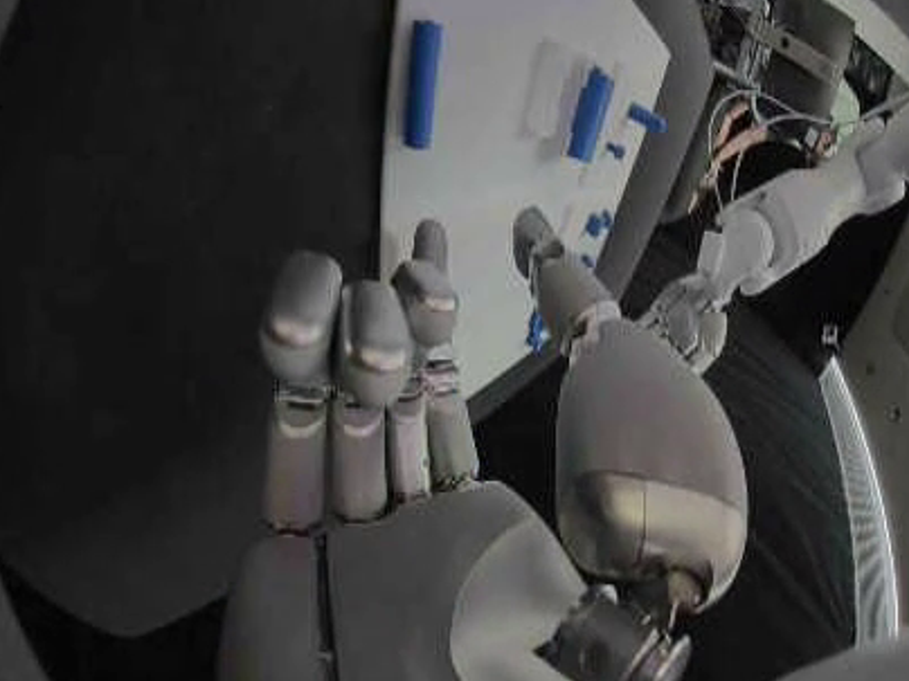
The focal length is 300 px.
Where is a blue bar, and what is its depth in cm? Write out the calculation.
Pixel: (424, 84)
Opposite edges: (415, 149), (428, 22)
Size in the image = sqrt((428 - 415)^2 + (149 - 22)^2) = 128 px
Physical size: about 4.9 cm
Depth = focal length * physical size / size in the image = 300 * 4.9 / 128 = 11.5 cm
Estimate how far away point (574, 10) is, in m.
0.175
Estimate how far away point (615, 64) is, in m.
0.238
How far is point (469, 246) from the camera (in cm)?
23.4
